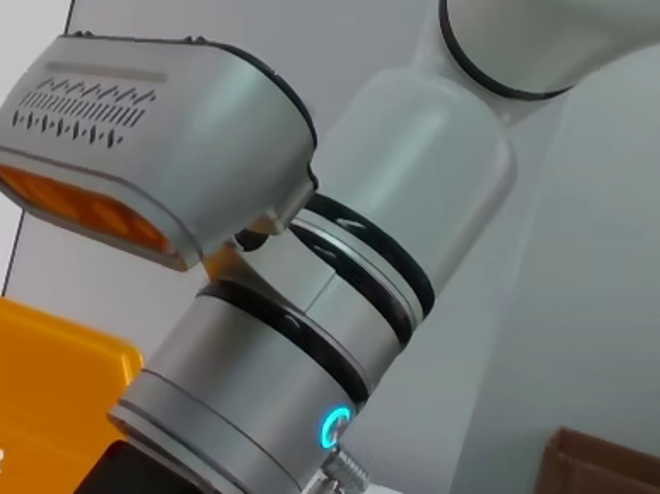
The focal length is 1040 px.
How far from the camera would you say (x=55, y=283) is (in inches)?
34.04

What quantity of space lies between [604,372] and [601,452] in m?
0.204

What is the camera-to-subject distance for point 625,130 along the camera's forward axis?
2649 millimetres

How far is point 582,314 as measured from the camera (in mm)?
2706

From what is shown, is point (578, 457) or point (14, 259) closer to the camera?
point (14, 259)

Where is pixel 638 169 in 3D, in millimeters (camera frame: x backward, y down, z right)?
(-2657, -192, 762)

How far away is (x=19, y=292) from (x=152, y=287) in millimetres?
117

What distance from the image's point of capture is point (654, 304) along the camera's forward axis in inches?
106.15

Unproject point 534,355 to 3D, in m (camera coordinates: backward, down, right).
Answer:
(-2.723, 0.280, 0.525)

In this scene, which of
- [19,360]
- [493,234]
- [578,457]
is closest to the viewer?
[19,360]

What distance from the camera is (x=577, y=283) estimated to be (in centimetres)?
269.8

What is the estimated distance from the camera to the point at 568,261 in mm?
2693

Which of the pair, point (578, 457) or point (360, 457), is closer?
point (360, 457)

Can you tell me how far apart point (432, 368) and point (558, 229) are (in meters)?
1.923

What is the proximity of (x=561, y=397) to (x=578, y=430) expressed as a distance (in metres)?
0.094

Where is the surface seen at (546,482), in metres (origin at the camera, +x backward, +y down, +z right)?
(-2.584, 0.579, 0.527)

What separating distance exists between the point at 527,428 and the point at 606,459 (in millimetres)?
203

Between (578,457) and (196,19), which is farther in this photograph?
(578,457)

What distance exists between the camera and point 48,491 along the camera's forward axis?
497mm

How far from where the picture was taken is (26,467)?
1.648 feet

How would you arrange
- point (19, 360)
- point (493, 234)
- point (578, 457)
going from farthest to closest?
point (578, 457) > point (493, 234) > point (19, 360)

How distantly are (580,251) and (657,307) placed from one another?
238 millimetres

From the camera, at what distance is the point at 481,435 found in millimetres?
2752
